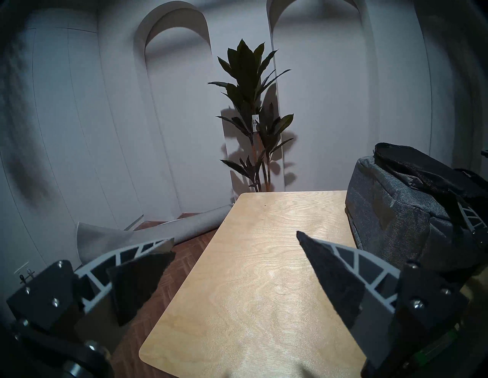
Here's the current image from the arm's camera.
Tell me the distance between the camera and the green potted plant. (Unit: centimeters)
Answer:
145.1 cm.
